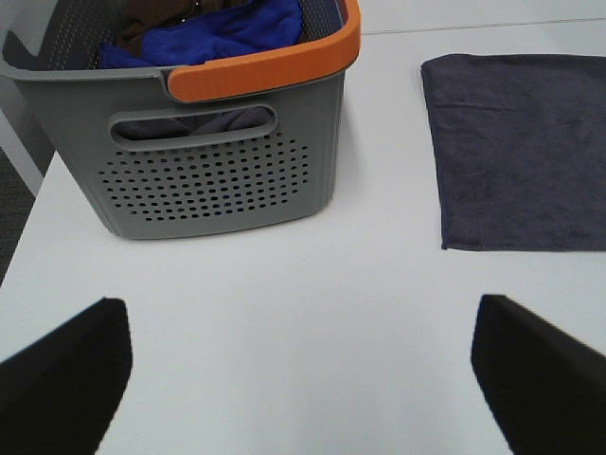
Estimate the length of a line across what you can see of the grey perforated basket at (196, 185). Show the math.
Real size ≈ 22.9 cm
Edge pixels: (33, 110), (336, 139)
Size in pixels = √((336 − 33)² + (139 − 110)²) = 304 px
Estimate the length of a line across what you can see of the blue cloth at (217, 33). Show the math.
Real size ≈ 23.5 cm
Edge pixels: (100, 56), (300, 17)
Size in pixels = √((300 − 100)² + (56 − 17)²) = 204 px
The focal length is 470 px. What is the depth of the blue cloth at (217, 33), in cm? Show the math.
Distance = focal length × real size ÷ size in pixels = 470 × 23.5 ÷ 204 = 54.1 cm
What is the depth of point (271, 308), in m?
0.402
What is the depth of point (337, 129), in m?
0.397
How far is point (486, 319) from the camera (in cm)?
11.4
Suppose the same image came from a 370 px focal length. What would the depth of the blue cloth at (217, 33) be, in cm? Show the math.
Distance = focal length × real size ÷ size in pixels = 370 × 23.5 ÷ 204 = 42.6 cm
